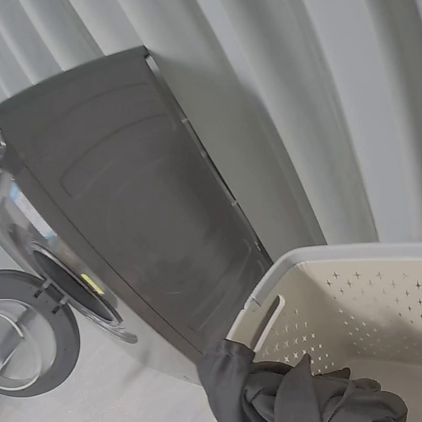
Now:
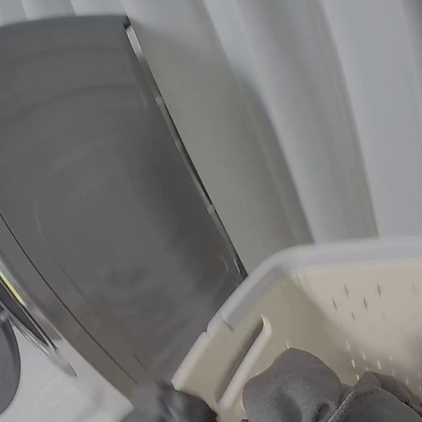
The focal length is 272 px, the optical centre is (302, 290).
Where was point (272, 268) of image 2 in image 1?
[283, 260]
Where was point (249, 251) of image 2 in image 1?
[267, 234]
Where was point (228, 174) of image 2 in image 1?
[246, 174]
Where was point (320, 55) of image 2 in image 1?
[316, 76]
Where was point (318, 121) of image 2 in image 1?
[318, 133]
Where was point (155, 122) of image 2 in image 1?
[184, 138]
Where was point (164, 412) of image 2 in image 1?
[228, 352]
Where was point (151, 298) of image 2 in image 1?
[195, 279]
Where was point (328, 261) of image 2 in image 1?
[321, 256]
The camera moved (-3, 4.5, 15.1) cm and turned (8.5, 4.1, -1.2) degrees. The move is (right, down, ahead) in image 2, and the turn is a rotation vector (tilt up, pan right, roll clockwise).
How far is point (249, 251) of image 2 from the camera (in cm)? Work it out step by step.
Match in image 1: (267, 234)
Lens distortion: small
With the camera's turn undone = (267, 234) rotated by (-8.5, -4.1, 1.2) degrees = (249, 274)
Disparity in y = 274 - 251 = 23 px
Pixels from centre = 274 - 290 = -16 px
Depth = (focal length × move down - pixels from centre × move ahead) / disparity = (272 × 4.5 - (-16) × 15.1) / 23 = (1224 - (-241.6)) / 23 = 1465.6 / 23 = 63.7 cm
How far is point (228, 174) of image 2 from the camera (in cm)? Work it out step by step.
Match in image 1: (246, 174)
Lens distortion: too large to triangulate
Depth ≈ 54.2 cm
